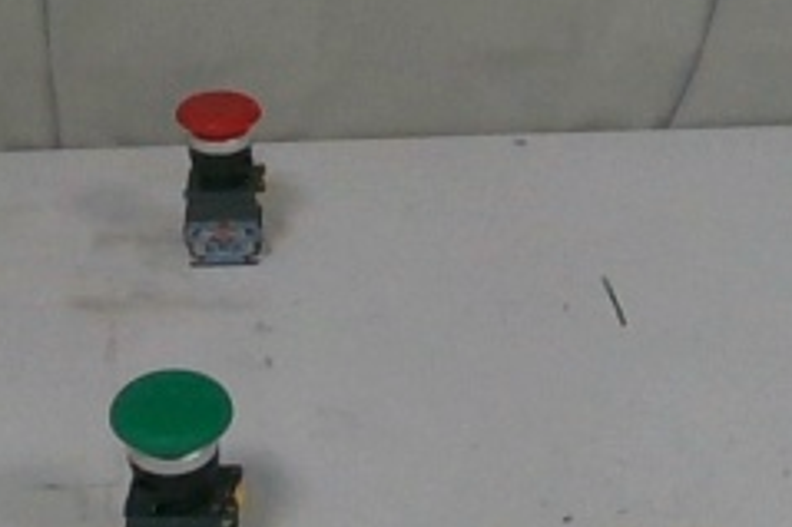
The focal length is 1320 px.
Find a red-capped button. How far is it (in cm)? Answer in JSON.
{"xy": [213, 114], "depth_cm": 58.9}
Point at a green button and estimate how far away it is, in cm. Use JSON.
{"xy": [167, 412], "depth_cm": 41.6}
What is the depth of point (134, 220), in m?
0.659
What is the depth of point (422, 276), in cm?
60.8
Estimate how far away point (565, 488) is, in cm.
48.5
